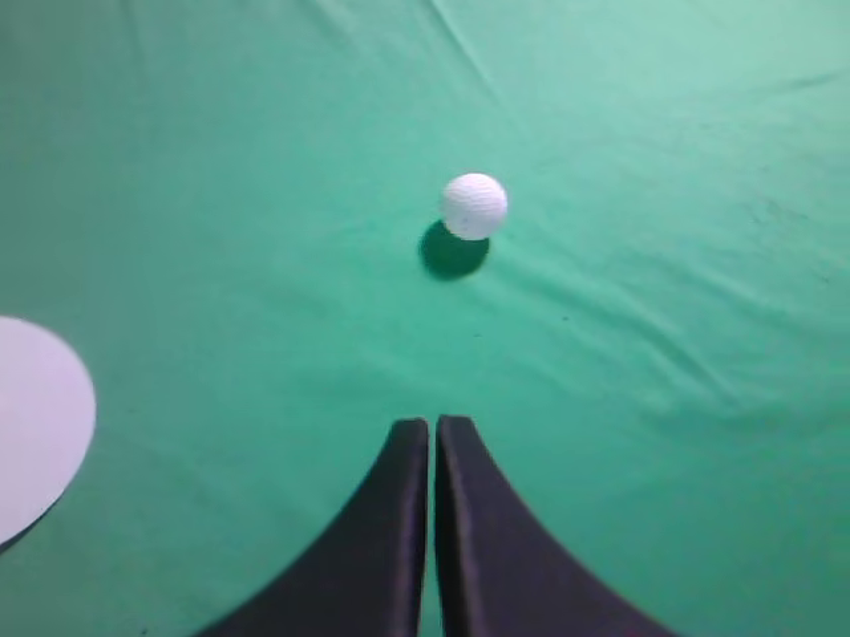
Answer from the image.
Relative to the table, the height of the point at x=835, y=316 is 0.0 cm.
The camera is 32.2 cm above the table.
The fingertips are 20.4 cm off the table.
